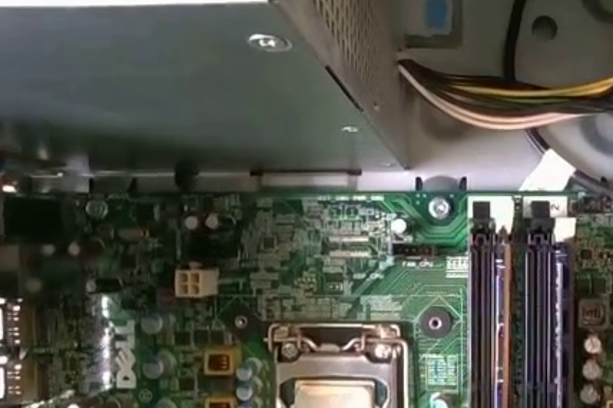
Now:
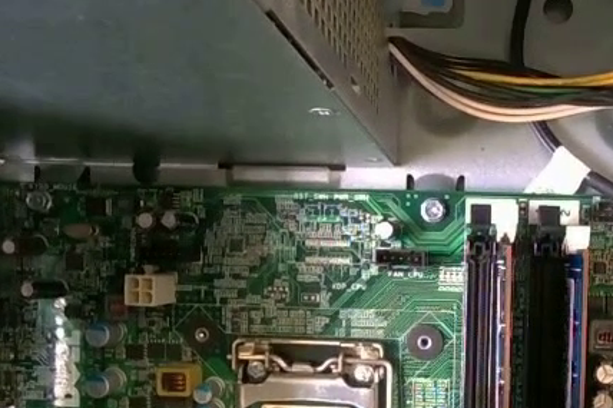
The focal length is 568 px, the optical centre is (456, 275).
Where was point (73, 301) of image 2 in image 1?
[127, 295]
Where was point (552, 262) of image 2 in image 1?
[544, 250]
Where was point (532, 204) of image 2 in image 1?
[525, 200]
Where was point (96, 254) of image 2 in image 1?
[147, 253]
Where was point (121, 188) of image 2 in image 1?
[166, 195]
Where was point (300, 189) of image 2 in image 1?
[323, 192]
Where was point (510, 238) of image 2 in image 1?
[507, 230]
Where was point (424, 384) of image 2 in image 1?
[436, 359]
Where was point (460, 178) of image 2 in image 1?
[463, 179]
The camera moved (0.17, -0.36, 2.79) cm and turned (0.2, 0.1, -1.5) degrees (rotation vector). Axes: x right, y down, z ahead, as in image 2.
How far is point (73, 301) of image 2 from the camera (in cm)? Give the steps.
In image 1: (127, 295)
Lens distortion: small
With the camera's turn undone = (127, 295) rotated by (-0.2, -0.1, 1.5) degrees = (125, 288)
Disparity in x = 125 - 73 = 52 px
Pixels from centre = 125 - 456 = -331 px
Depth = (focal length * move right - pixels from centre * move ahead) / disparity = (568 * 0.17 - (-331) * 2.79) / 52 = (96.56 - (-923.49)) / 52 = 1020.05 / 52 = 19.6 cm
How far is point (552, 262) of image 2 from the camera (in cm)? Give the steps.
In image 1: (544, 250)
Lens distortion: small
With the camera's turn undone = (544, 250) rotated by (-0.2, -0.1, 1.5) degrees = (544, 254)
Disparity in x = 544 - 552 = -8 px, too small to triangulate
Depth by eye: about 16.7 cm
